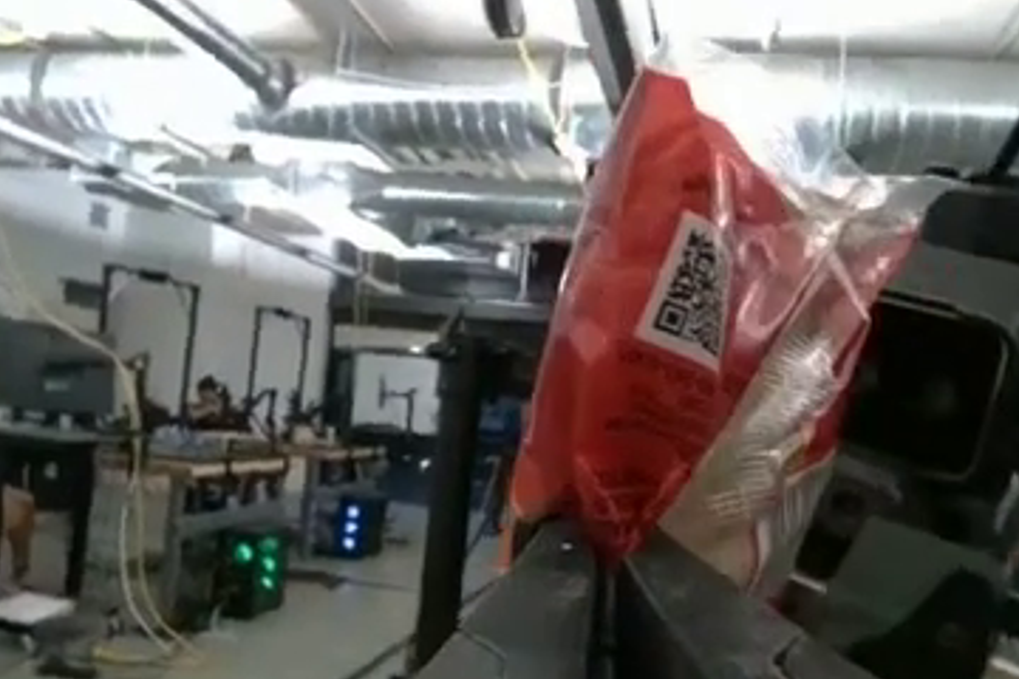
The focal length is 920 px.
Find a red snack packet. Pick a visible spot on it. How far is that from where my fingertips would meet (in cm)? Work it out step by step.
Where the fingertips would meet: at (601, 573), depth ≈ 11.0 cm
Red snack packet: at (731, 267), depth ≈ 10.2 cm
Ahead = object depth − fingertip depth = 10.2 − 11.0 = -0.8 cm
Right of the fingertips ≈ 1.4 cm
Down from the fingertips ≈ -3.5 cm
Straight-line distance = √(ahead² + right² + down²) = √((-0.8)² + 1.4² + (-3.5)²) = 3.9 cm
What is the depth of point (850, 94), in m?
4.358
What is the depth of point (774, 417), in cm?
10.8
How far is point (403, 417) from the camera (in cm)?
611.7
